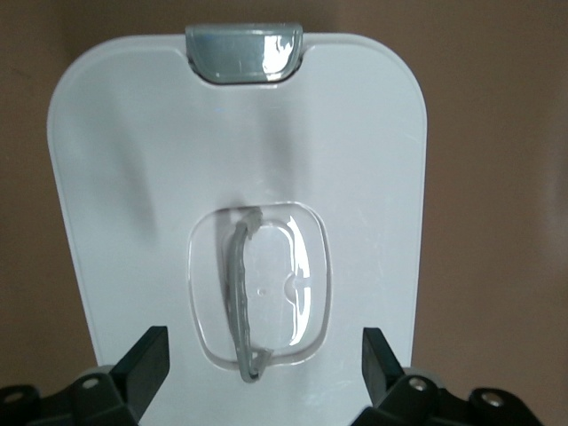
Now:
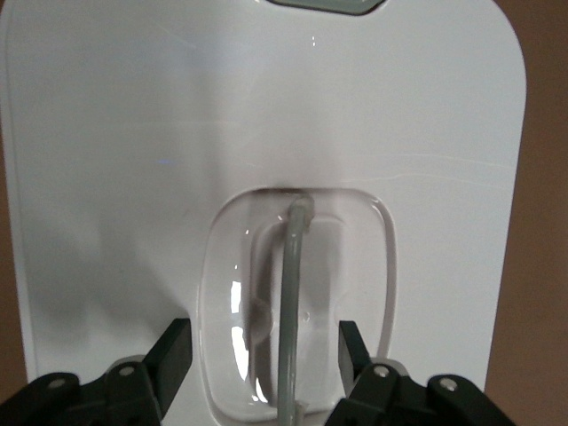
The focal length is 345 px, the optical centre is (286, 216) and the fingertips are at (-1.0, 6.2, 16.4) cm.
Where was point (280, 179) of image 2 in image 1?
[234, 202]
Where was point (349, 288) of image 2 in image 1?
[295, 271]
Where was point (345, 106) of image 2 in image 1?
[278, 147]
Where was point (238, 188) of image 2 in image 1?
[205, 210]
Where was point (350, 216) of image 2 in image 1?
[292, 221]
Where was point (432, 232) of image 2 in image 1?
[356, 227]
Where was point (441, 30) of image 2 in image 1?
[347, 82]
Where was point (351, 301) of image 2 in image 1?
[297, 280]
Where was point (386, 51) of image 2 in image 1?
[304, 104]
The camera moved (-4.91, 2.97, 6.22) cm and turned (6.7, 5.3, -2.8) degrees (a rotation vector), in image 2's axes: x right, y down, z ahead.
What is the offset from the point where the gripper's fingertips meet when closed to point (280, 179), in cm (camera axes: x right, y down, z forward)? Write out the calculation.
Match in image 1: (234, 202)
Lens distortion: small
With the camera's turn undone = (234, 202) rotated by (-6.7, -5.3, 2.8) degrees = (200, 239)
Shift in x = 200 - 280 = -80 px
Pixels from centre = 200 - 286 = -86 px
Depth = (focal length * move right - pixels from centre * move ahead) / shift = (345 * (-4.91) - (-86) * 6.22) / (-80) = (-1693.95 - (-534.92)) / (-80) = -1159.03 / (-80) = 14.5 cm
Right of the camera = (x - centre x) * depth / focal length = (280 - 286) * 14.5 / 345 = -0.3 cm
Down from the camera = (y - centre y) * depth / focal length = (179 - 216) * 14.5 / 345 = -1.6 cm
From the fingertips = (right, down, depth) - fingertips = (-0.3, -1.6, 14.5) - (-1.0, 6.2, 16.4) = (0.7, -7.8, -1.9) cm
Between the fingers? no
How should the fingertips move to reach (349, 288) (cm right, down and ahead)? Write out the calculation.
Match in image 1: (295, 271)
Lens distortion: small
With the camera's turn undone = (295, 271) rotated by (-6.7, -5.3, 2.8) degrees = (259, 313)
Shift in x = 259 - 349 = -90 px
Pixels from centre = 259 - 286 = -27 px
Depth = (focal length * move right - pixels from centre * move ahead) / shift = (345 * (-4.91) - (-27) * 6.22) / (-90) = (-1693.95 - (-167.94)) / (-90) = -1526.01 / (-90) = 17.0 cm
Right of the camera = (x - centre x) * depth / focal length = (349 - 286) * 17.0 / 345 = 3.1 cm
Down from the camera = (y - centre y) * depth / focal length = (288 - 216) * 17.0 / 345 = 3.5 cm
From the fingertips = (right, down, depth) - fingertips = (3.1, 3.5, 17.0) - (-1.0, 6.2, 16.4) = (4.1, -2.7, 0.6) cm
Between the fingers? no
